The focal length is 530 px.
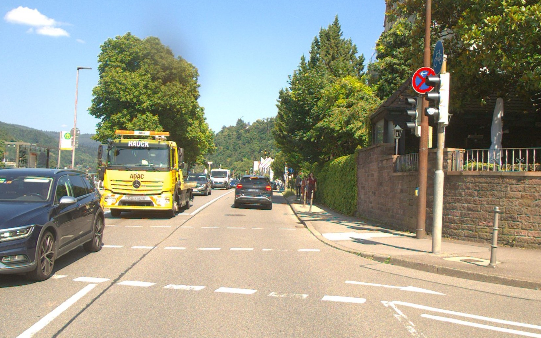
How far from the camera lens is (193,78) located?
215ft

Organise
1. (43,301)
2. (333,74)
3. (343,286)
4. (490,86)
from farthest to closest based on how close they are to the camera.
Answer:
(333,74) → (490,86) → (343,286) → (43,301)

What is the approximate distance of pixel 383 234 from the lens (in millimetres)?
13325

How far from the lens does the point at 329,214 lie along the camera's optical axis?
823 inches

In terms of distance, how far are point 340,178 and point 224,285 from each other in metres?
16.8

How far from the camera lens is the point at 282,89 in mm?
36761

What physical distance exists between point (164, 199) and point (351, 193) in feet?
24.3

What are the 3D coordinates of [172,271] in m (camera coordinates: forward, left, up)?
(8.18, 1.51, -1.51)

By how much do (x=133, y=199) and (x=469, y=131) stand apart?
479 inches

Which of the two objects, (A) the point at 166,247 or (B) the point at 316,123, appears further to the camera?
(B) the point at 316,123

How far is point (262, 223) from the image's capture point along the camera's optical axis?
17.2m

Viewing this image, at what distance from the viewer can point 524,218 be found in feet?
35.2

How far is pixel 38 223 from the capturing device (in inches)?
283

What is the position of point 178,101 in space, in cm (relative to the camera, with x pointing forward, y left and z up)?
(6105, 1053, 733)

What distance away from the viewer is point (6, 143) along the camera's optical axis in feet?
83.9

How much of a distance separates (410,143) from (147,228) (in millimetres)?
10537

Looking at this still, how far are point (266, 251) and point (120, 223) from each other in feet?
23.7

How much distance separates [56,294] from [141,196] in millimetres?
11274

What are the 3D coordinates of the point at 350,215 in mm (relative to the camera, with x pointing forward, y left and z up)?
(21002, -3161, -1741)

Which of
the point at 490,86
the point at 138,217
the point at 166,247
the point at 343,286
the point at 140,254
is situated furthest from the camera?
the point at 138,217

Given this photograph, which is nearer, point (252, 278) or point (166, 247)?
point (252, 278)

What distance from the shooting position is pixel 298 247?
1111cm

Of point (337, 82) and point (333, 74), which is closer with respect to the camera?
point (337, 82)
